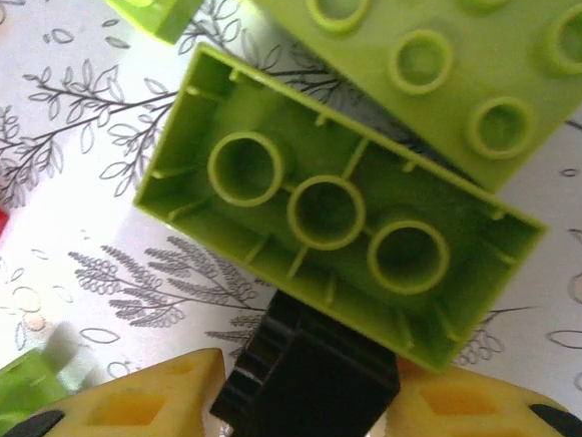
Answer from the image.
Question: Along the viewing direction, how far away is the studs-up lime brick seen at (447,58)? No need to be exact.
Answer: 60 millimeters

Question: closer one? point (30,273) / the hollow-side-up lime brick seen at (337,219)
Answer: the hollow-side-up lime brick seen at (337,219)

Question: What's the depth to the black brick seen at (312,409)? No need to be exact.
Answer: 68 millimeters

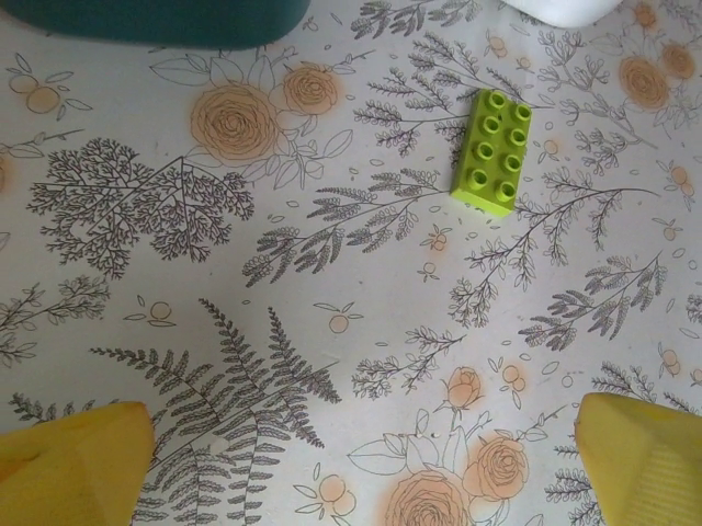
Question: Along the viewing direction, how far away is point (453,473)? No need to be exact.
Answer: 186 millimeters

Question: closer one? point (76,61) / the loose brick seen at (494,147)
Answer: point (76,61)

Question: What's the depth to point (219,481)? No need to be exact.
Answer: 163 millimeters

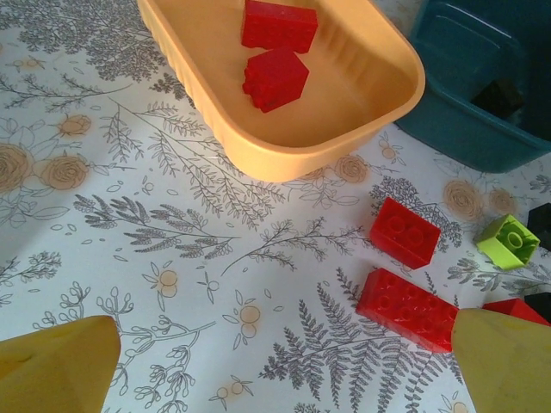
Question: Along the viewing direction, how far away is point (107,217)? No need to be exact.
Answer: 224 millimeters

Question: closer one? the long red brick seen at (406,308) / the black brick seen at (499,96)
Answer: the long red brick

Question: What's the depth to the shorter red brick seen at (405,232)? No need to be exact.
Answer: 241 millimeters

